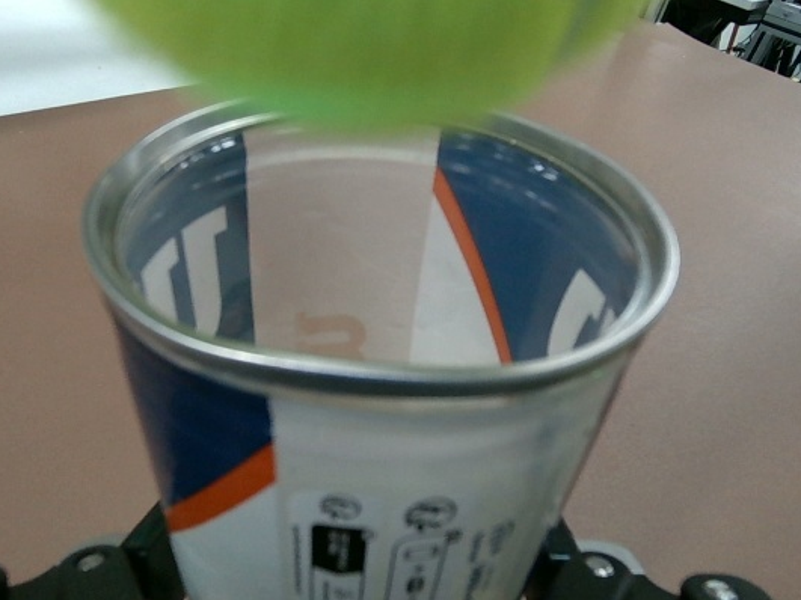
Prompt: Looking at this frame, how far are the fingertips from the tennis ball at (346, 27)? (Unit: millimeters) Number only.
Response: 126

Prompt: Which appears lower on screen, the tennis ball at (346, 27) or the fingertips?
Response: the fingertips

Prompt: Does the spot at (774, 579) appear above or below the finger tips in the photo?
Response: below

